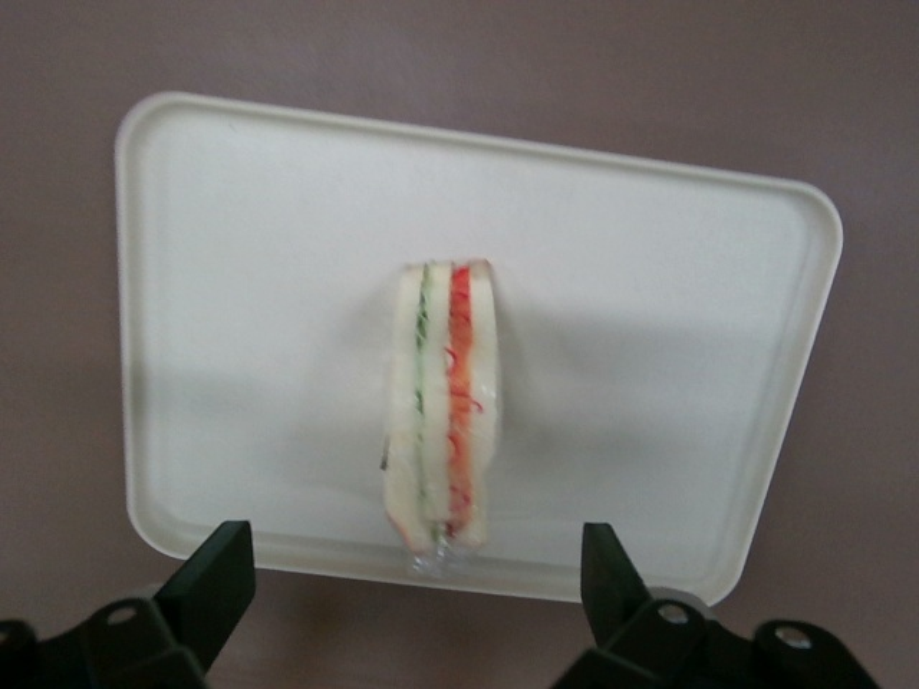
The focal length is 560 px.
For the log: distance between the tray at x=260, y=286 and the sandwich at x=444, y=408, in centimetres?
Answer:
Best guess: 13.0 cm.
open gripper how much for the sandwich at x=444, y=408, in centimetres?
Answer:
It's about 5.2 cm across.
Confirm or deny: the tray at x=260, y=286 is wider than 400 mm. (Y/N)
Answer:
N
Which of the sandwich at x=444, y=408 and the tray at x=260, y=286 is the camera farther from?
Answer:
The tray is deeper.
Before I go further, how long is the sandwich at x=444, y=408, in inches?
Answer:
close to 5.9 in
